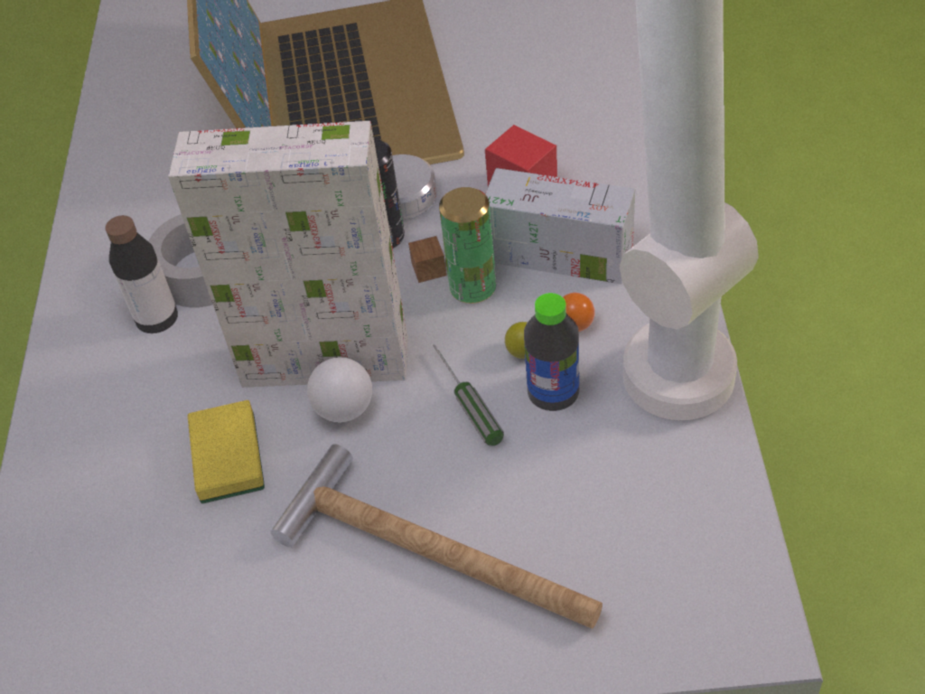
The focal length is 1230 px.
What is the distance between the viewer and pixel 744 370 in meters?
2.10

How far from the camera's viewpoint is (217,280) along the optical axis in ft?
3.91

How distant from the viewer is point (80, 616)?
115.8 cm

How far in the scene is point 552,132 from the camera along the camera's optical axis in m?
1.55

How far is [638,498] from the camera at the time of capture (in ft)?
3.92

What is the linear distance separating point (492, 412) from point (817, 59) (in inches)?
65.58

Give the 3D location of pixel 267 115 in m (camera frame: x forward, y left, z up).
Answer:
(1.571, 0.248, 0.296)

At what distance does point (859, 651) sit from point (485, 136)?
0.91m

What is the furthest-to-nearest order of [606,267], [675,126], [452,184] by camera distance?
[452,184] > [606,267] > [675,126]

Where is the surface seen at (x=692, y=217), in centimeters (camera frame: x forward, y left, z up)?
(107.0, -20.0, 11.3)

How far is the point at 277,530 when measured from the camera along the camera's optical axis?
1.17 m

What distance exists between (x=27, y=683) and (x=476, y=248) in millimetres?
609

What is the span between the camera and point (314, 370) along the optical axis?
49.55 inches

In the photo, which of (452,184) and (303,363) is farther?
(452,184)

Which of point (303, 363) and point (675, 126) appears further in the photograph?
point (303, 363)

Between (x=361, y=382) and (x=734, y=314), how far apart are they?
1.10 m

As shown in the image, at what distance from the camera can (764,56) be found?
2.63 metres
